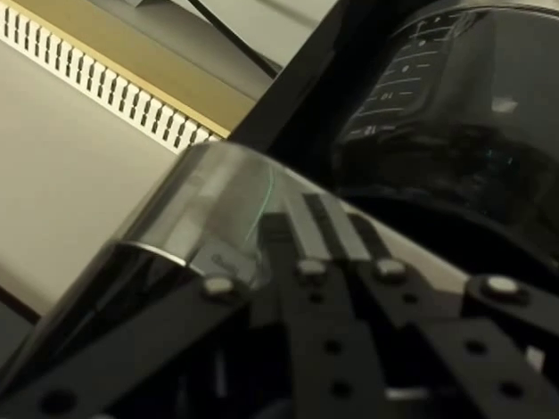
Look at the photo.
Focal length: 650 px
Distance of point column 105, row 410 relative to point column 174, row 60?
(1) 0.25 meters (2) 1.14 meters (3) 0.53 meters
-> (3) 0.53 meters
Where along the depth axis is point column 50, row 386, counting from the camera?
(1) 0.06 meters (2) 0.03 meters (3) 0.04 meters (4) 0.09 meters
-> (4) 0.09 meters
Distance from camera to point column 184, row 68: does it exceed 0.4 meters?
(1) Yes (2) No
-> (1) Yes
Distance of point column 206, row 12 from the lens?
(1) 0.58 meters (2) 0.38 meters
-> (1) 0.58 meters
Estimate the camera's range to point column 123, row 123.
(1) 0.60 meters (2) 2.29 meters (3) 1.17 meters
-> (1) 0.60 meters
